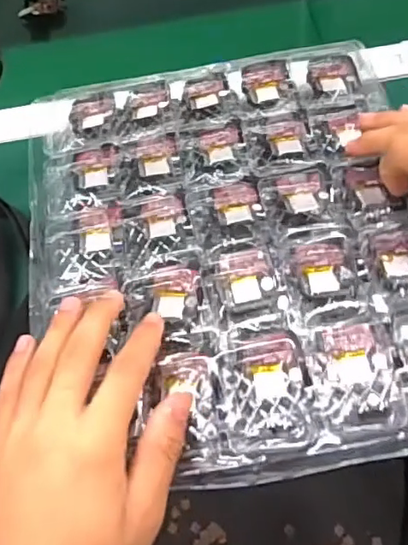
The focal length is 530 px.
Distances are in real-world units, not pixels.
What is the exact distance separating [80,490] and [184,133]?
24.9cm

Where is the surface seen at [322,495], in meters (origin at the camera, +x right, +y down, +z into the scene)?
(0.203, 0.379, 1.033)

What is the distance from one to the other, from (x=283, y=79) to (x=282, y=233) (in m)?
0.14

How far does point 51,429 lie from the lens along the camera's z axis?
27.3cm

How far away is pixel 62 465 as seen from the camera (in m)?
0.26

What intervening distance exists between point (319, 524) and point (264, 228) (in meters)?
0.81

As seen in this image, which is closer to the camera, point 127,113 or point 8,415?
point 8,415

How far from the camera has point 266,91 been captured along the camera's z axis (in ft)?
1.38

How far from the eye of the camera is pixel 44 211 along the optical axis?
0.37 metres

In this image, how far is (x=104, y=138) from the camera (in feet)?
1.31

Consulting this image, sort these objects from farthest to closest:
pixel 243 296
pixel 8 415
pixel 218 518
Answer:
1. pixel 218 518
2. pixel 243 296
3. pixel 8 415

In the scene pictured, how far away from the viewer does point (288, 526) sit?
1018mm

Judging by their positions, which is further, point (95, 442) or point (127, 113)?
point (127, 113)

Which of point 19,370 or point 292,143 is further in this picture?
point 292,143

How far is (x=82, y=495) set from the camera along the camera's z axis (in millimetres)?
258

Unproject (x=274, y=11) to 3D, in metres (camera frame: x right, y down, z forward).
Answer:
(0.091, -0.335, 0.643)

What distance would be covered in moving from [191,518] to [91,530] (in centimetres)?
81.9

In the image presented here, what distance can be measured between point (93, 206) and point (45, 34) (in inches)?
12.26

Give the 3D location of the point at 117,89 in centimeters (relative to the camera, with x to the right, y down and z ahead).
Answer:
(-7.2, -15.2, 42.1)

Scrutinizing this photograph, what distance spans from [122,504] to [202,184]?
0.668 feet

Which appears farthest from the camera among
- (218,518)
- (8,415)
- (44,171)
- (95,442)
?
(218,518)

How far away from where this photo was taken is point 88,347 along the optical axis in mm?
303

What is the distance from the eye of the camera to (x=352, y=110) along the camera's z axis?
390 mm
